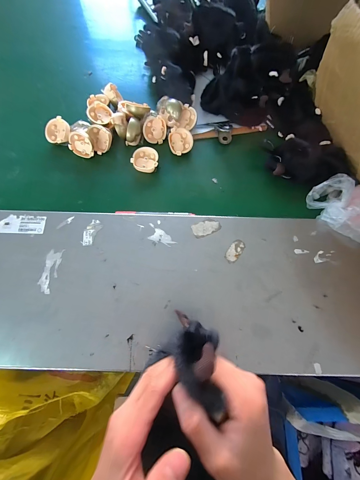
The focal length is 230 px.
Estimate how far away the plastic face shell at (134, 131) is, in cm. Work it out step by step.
Opposite edges: (135, 117), (132, 146)
True span ≈ 5.6 cm
Apparent span = √((135 − 132)² + (146 − 117)²) = 29 px
Distance = focal length × true span ÷ apparent span = 230 × 5.6 ÷ 29 = 44.4 cm
